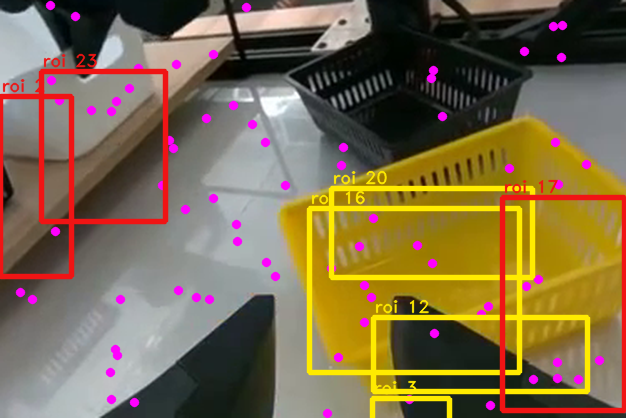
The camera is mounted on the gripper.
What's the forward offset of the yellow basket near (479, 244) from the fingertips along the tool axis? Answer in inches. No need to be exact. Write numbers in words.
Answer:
Eight inches
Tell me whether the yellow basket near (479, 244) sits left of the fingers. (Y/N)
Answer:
N
